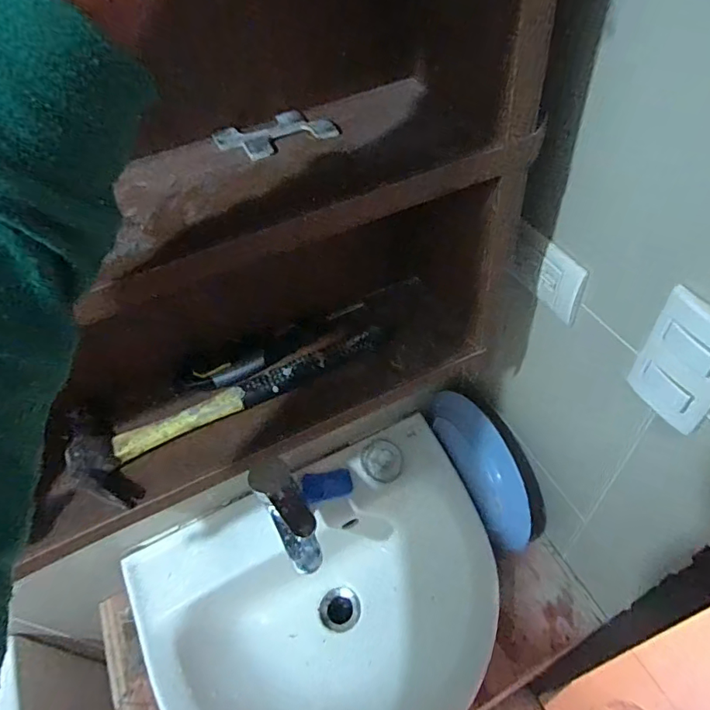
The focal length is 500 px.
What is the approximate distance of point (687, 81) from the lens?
291 mm

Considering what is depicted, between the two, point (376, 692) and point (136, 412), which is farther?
point (376, 692)

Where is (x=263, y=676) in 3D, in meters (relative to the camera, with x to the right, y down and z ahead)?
(-0.119, 0.429, 0.664)

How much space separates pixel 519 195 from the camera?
1.156 feet

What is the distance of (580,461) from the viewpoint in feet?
1.901

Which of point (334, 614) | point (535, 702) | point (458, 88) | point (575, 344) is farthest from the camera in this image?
point (535, 702)

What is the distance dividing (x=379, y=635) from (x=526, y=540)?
0.839 feet

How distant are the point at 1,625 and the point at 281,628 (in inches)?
23.02

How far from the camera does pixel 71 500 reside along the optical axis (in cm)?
43.2

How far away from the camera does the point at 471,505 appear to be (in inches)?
27.64

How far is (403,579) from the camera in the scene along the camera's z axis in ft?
2.419

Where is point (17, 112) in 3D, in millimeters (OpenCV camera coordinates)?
(-88, -63, 140)

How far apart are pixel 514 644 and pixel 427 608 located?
12.4 centimetres

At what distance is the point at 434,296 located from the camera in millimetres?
546

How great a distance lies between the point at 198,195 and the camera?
323 millimetres

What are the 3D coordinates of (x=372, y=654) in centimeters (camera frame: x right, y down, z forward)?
(2.6, 42.0, 68.5)

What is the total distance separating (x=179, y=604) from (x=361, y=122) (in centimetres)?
63.1

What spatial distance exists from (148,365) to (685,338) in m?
0.458

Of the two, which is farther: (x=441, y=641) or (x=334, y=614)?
(x=334, y=614)

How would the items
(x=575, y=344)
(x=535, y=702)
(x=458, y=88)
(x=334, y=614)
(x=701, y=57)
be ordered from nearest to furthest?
(x=701, y=57) → (x=458, y=88) → (x=575, y=344) → (x=334, y=614) → (x=535, y=702)

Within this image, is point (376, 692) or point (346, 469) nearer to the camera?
point (376, 692)

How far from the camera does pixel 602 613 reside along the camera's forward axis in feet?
2.121

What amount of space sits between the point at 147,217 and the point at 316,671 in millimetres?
632
